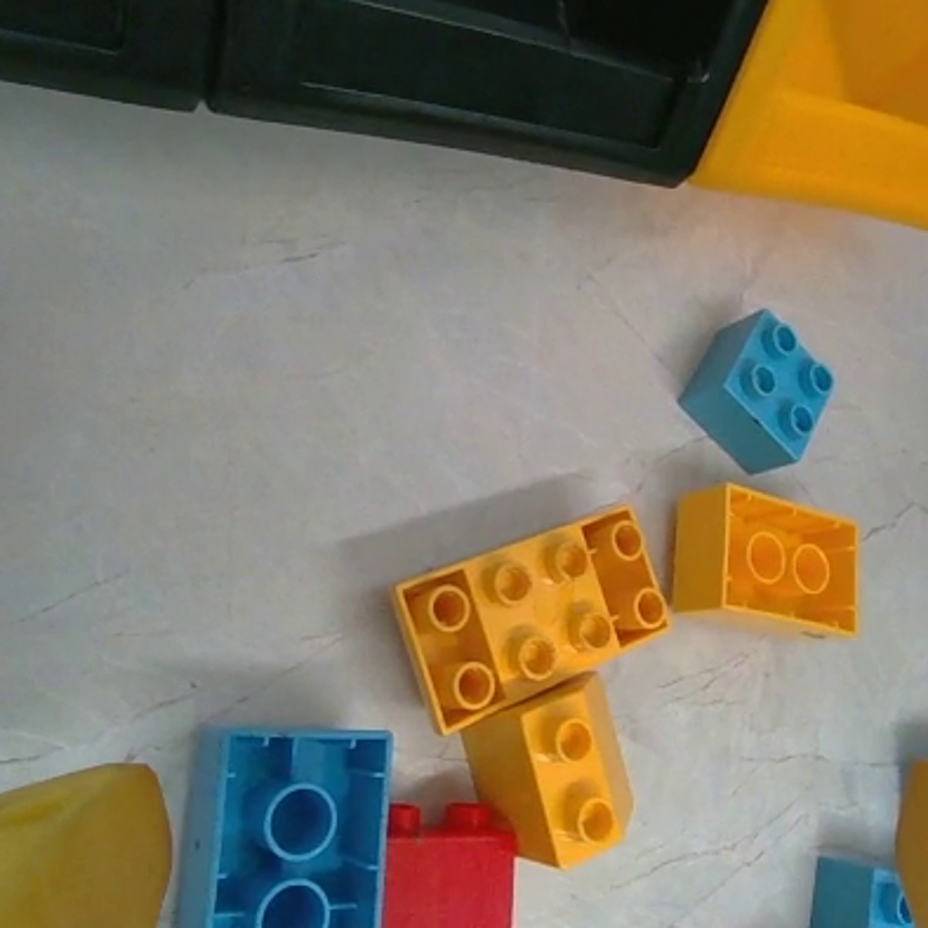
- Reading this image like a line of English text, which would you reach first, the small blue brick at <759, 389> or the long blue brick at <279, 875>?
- The long blue brick.
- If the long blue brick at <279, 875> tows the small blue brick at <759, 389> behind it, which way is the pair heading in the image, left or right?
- Left.
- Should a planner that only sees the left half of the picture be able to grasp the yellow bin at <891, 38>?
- No.
